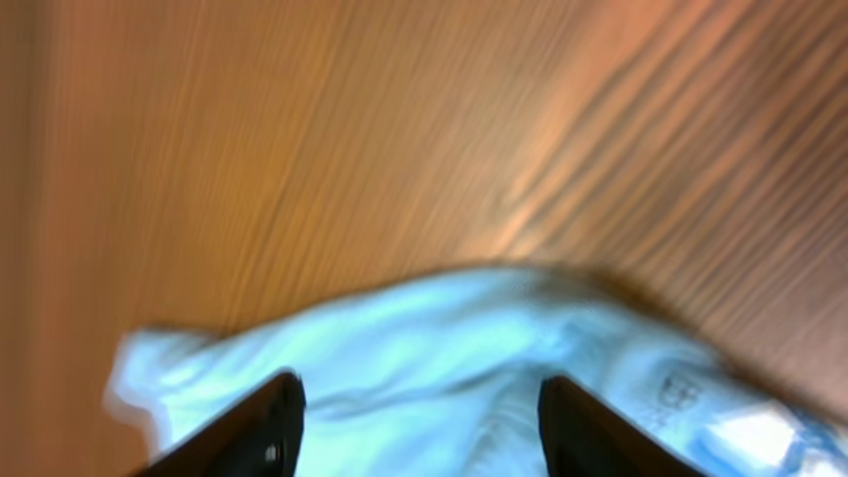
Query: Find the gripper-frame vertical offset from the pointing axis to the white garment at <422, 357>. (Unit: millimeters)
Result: down by 94
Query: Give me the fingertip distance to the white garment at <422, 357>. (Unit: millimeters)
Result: 156
